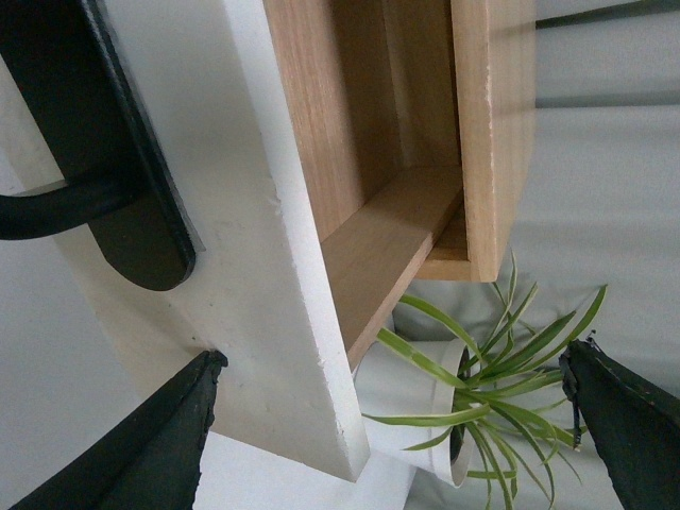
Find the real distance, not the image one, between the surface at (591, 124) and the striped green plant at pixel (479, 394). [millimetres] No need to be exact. 299mm.
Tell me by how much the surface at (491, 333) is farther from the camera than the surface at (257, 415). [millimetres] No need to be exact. 421mm.
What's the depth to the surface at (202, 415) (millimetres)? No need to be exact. 89mm.
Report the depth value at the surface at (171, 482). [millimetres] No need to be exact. 79mm.
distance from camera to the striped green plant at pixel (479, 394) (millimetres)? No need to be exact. 473mm.
